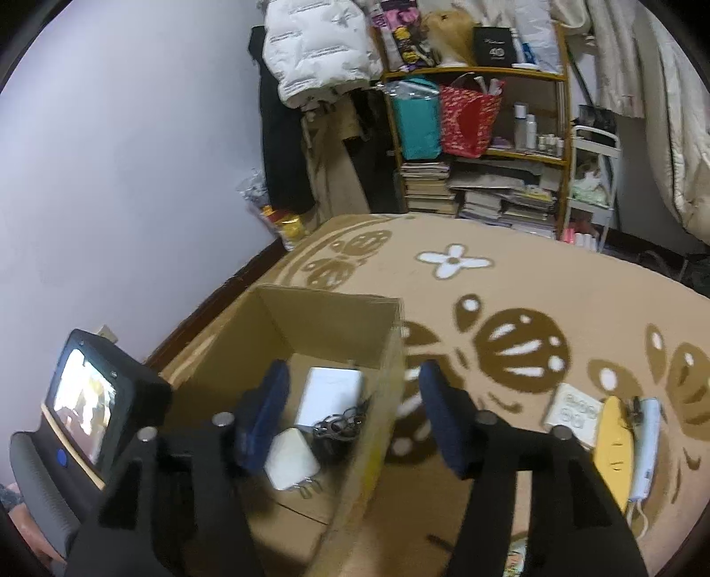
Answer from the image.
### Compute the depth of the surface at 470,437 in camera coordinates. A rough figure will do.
Roughly 7 cm from the viewpoint.

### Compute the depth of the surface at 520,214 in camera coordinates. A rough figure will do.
Roughly 94 cm from the viewpoint.

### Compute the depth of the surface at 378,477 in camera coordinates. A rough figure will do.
Roughly 20 cm from the viewpoint.

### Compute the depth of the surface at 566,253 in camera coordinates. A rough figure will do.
Roughly 36 cm from the viewpoint.

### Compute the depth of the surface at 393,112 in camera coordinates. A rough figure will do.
Roughly 86 cm from the viewpoint.

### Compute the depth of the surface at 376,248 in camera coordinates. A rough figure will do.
Roughly 47 cm from the viewpoint.

